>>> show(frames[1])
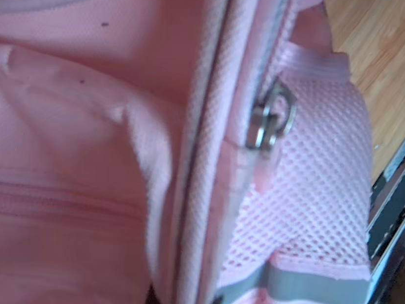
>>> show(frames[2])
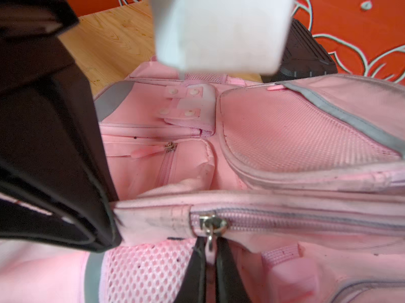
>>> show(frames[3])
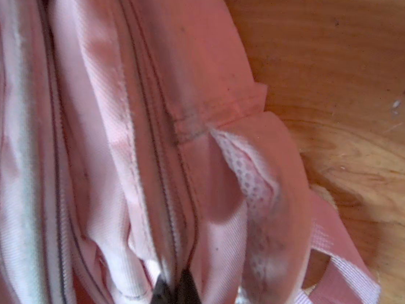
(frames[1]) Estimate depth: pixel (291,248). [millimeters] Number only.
119
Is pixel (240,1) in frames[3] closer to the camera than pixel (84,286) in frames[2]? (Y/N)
N
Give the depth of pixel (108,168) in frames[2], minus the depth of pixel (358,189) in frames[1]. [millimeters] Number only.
-31
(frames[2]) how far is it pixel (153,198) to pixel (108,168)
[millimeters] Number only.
24
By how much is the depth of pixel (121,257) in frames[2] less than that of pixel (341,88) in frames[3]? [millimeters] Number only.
27
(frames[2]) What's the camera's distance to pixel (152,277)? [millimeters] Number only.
90
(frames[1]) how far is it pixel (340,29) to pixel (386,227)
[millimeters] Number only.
172
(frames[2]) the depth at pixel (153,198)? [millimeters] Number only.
84
